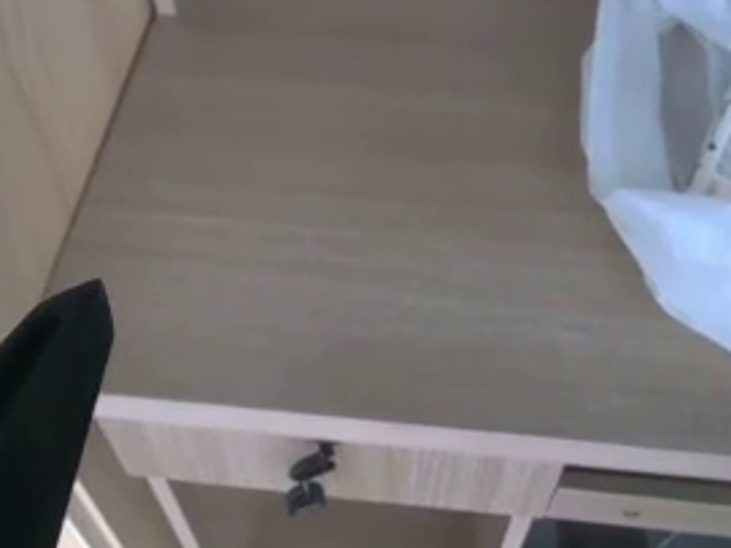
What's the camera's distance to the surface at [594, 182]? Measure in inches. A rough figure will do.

20 inches

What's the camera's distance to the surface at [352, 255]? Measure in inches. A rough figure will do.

22 inches

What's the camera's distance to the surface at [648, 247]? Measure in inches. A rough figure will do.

19 inches

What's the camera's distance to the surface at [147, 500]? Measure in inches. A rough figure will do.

30 inches

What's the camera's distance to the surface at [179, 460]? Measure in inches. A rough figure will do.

23 inches

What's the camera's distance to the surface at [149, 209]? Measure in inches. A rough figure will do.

23 inches

